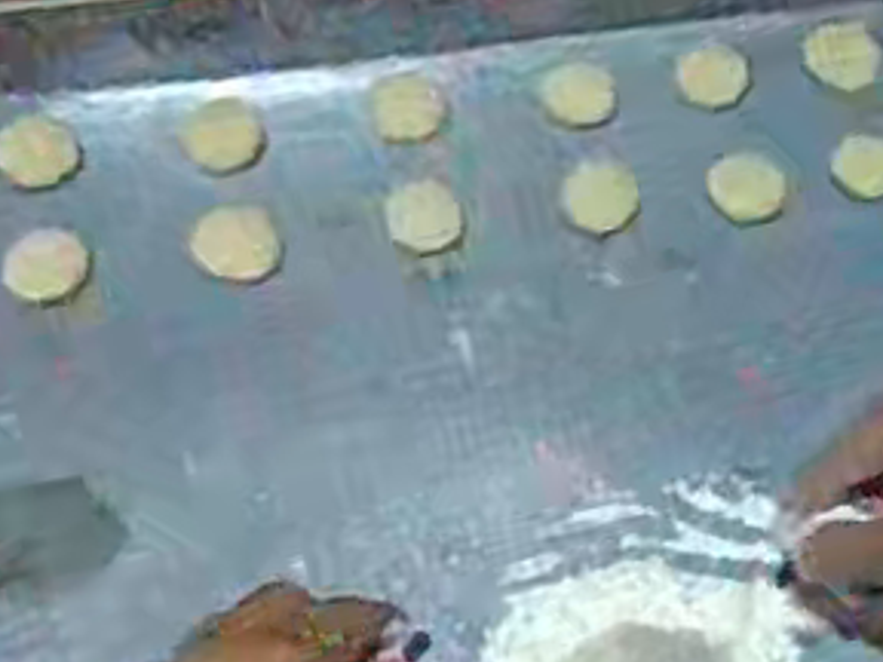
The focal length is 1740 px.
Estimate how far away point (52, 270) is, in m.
0.716
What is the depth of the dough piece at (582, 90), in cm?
78.0
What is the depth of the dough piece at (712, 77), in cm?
78.5
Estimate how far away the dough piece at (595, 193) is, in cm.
75.8
